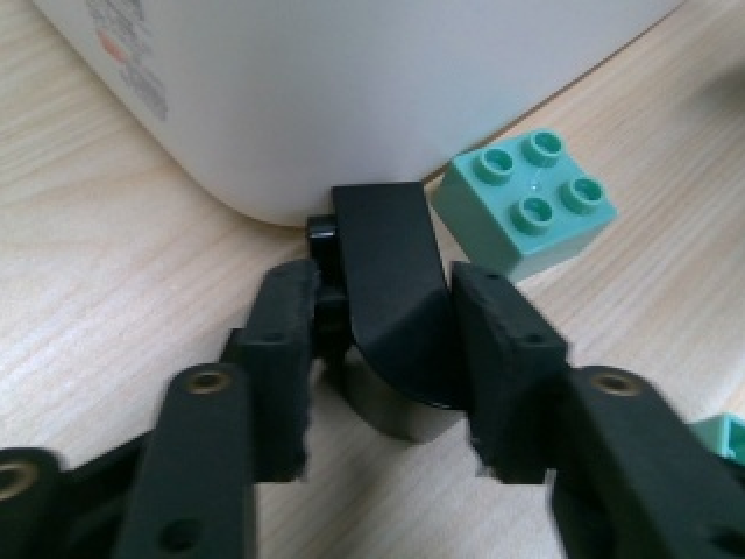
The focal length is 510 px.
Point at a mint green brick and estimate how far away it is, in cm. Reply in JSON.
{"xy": [522, 208], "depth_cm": 11.7}
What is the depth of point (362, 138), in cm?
9.7
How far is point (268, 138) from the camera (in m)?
0.09
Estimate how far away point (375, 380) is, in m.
0.08
